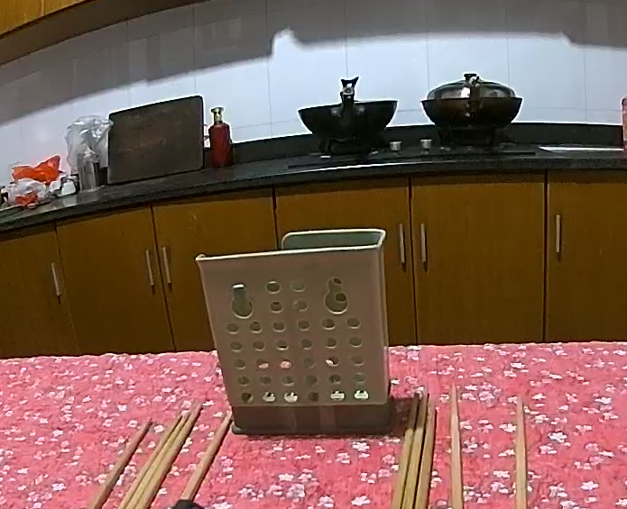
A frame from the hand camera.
Operator: The point at <174, 131> — depth? Tell me briefly.
Robot: Roughly 2.11 m from the viewpoint.
Operator: Does the camera see the point at <119, 173> at a greater distance than the point at <522, 422>?
Robot: Yes.
Operator: Find the distance between the point at <455, 120> and the camera. Tell me briefly.
Robot: Roughly 1.67 m from the viewpoint.
Operator: I need to know if the point at <1, 323> is closer than 1 m to the camera.
Robot: No.
Operator: Give me the range from the camera to the point at <562, 64>. Tell me briefly.
Robot: Estimated at 1.87 m.
